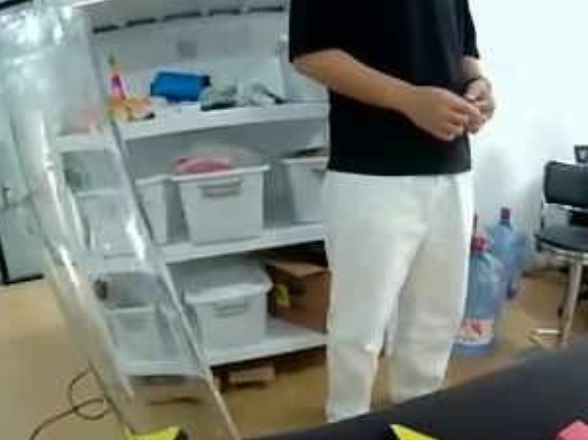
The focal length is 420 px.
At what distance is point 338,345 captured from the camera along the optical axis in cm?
100.0

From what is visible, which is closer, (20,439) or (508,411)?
(508,411)

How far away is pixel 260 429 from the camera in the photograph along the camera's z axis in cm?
122.7

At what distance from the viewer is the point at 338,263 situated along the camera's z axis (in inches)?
37.04

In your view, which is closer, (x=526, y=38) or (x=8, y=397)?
(x=8, y=397)

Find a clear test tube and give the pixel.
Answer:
[120, 259]

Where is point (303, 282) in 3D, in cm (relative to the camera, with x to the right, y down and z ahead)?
(3.4, 22.1, 145.7)

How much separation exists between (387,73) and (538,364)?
2.184 feet

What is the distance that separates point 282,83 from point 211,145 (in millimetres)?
471

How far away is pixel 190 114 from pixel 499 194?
5.541 ft

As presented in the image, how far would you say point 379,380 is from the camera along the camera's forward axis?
1430mm

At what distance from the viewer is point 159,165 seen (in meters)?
1.63

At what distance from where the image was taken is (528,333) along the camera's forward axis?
5.368 ft

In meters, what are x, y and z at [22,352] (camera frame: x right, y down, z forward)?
(-1.415, 0.630, 1.723)

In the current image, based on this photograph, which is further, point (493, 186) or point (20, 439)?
point (493, 186)

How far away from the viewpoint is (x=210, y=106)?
4.316ft

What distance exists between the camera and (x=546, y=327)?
1.66 meters

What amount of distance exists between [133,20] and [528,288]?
2.43m
